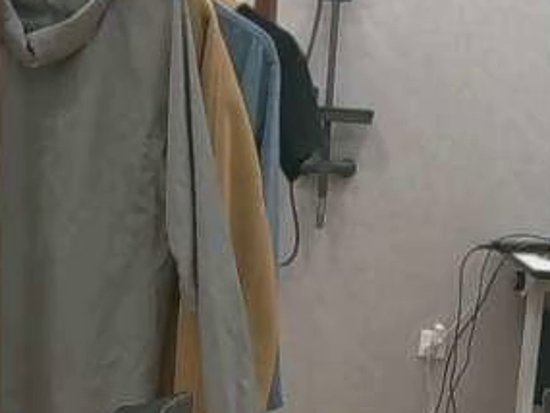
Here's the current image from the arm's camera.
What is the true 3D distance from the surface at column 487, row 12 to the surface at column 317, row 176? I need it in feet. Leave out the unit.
2.4
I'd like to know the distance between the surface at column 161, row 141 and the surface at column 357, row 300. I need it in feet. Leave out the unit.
5.1
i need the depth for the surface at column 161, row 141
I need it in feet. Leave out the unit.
3.1
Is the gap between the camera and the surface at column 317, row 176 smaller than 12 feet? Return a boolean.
True
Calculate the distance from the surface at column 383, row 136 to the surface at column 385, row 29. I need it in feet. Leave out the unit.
1.1
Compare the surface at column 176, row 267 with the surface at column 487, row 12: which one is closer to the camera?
surface at column 176, row 267
